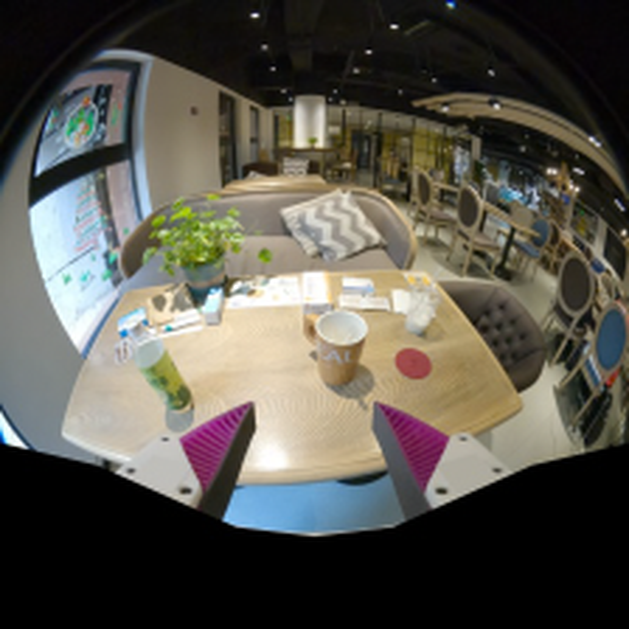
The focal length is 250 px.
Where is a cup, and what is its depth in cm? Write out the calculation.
Position in the image: (349, 332)
Endpoints: (335, 313), (335, 383)
Span in pixels = 383 - 313 = 70 px
Real span ≈ 13.5 cm
Depth = focal length * real span / span in pixels = 250 * 13.5 / 70 = 48.2 cm
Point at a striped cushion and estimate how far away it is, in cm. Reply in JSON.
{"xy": [338, 228], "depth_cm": 135.7}
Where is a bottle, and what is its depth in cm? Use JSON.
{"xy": [153, 358], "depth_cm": 31.8}
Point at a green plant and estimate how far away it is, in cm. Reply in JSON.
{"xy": [192, 240], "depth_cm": 58.6}
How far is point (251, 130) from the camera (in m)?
4.093
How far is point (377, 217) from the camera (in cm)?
145.6
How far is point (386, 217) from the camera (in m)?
1.429
